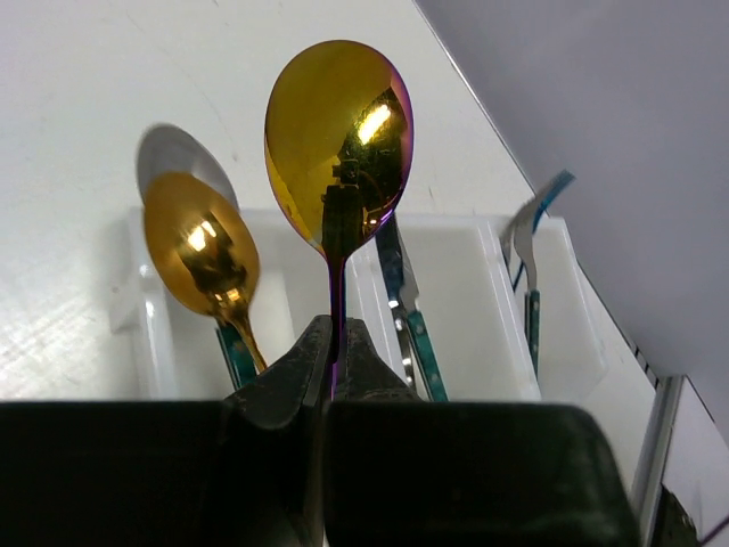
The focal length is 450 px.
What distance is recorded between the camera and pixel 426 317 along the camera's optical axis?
0.371 meters

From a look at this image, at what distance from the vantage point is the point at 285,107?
11.2 centimetres

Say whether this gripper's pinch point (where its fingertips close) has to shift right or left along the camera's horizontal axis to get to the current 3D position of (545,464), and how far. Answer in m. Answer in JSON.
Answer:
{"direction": "right", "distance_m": 0.019}

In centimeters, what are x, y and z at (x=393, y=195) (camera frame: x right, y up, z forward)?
(1.0, 2.2, 11.7)

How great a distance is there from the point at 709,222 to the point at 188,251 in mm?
585

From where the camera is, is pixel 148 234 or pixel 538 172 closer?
pixel 148 234

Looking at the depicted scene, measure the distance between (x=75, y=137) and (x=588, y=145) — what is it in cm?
53.7

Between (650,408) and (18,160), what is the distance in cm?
70.2

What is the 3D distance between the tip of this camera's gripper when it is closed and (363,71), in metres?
0.078

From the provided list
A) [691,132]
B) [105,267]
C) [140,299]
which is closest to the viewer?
[140,299]

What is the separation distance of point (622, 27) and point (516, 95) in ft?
0.418

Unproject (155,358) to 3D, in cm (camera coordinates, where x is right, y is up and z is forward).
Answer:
(-8.2, -3.3, 18.2)

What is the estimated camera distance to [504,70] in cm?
55.3

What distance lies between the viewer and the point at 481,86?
1.892 feet

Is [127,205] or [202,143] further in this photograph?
[202,143]

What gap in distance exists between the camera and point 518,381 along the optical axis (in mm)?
314

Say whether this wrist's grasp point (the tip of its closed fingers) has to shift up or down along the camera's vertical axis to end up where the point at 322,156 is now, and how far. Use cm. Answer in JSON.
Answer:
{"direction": "up", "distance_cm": 4.7}

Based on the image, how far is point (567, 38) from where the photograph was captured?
49.6 centimetres

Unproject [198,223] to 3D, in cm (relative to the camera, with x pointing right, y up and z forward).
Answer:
(-6.8, 2.3, 19.3)

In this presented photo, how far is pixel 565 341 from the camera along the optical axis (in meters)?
0.406

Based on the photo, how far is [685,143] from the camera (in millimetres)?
487

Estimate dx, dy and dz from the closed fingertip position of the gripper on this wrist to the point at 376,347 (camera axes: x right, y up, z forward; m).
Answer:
(0.017, -0.021, 0.097)

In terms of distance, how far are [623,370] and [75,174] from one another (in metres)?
0.611

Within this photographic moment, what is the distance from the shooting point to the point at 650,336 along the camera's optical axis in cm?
63.4

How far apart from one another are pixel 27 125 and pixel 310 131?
0.221 meters

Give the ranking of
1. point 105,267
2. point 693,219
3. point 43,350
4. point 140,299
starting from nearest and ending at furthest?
point 140,299 < point 43,350 < point 105,267 < point 693,219

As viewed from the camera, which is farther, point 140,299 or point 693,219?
point 693,219
